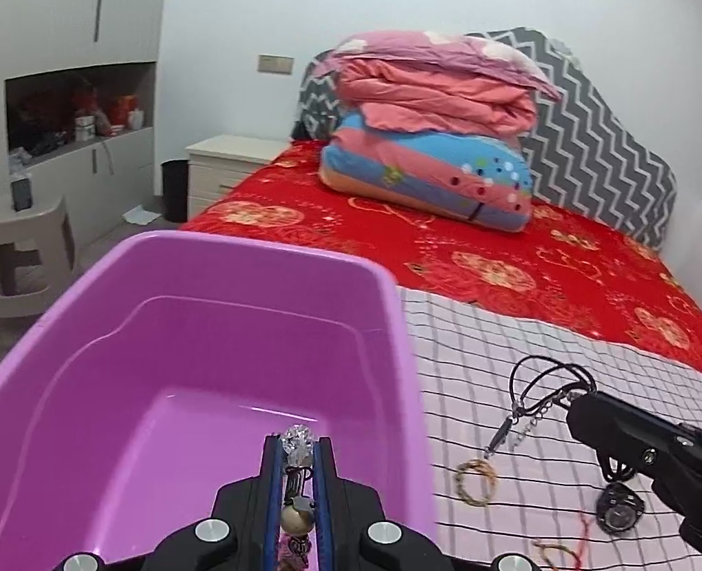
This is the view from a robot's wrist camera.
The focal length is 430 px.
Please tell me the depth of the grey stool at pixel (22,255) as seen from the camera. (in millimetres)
It's 1126 millimetres away.
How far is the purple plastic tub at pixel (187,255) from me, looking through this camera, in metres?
0.379 metres, roughly.
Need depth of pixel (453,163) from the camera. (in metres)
Depth: 1.111 metres.
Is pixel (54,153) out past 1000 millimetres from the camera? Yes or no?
yes
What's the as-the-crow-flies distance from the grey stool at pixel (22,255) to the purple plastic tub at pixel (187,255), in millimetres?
Just about 1216 millimetres.
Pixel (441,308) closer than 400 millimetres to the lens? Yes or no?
no
